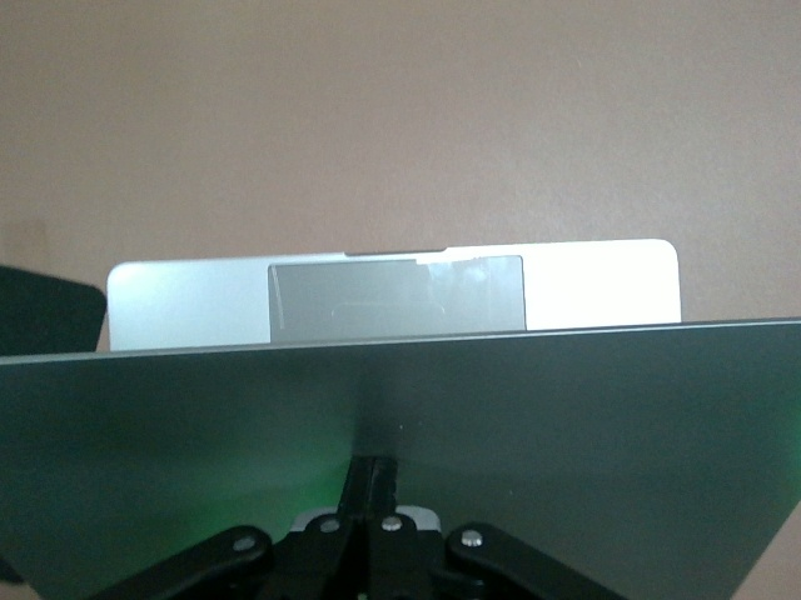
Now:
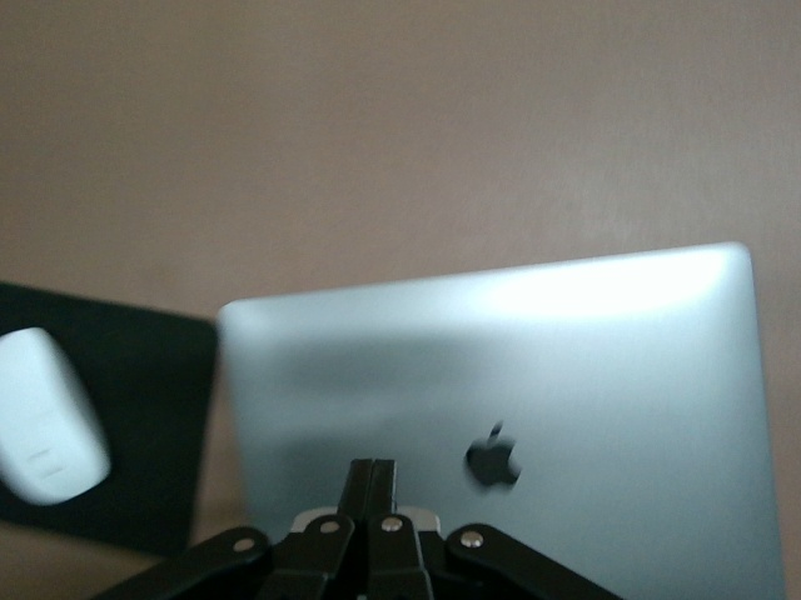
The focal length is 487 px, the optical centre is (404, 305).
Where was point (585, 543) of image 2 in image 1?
hidden
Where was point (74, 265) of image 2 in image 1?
out of view
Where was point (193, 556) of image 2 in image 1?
on the gripper
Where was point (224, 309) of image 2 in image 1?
[113, 271]
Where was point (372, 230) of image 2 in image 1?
[292, 195]
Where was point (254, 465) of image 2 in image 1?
hidden
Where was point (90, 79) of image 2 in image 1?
out of view
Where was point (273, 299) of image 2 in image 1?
[174, 262]
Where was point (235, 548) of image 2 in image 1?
on the gripper
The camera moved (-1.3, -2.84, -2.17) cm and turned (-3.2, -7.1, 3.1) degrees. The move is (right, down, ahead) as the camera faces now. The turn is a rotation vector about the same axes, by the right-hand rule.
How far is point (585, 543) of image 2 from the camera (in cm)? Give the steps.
Match in image 1: hidden, so can't triangulate
Depth by eye ≈ 27.6 cm
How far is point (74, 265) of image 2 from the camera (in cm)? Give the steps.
Match in image 1: out of view, so can't triangulate
Depth by eye ≈ 31.4 cm
